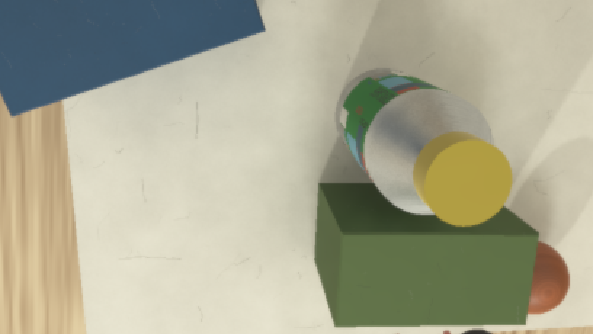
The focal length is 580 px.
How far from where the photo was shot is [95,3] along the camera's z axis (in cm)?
20.0

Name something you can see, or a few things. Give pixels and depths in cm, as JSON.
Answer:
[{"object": "block", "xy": [419, 263], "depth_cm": 25.6}, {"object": "ball", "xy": [548, 280], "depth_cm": 30.1}, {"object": "bottle", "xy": [423, 147], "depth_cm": 20.6}]

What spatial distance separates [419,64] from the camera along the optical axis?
30.2 cm

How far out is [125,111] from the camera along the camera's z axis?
0.963 feet

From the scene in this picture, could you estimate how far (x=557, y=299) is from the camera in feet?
1.002

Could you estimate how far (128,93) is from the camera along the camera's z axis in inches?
11.46

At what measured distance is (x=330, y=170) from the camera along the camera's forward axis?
314 millimetres

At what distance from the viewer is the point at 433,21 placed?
0.297 m

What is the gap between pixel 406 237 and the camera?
25.2cm
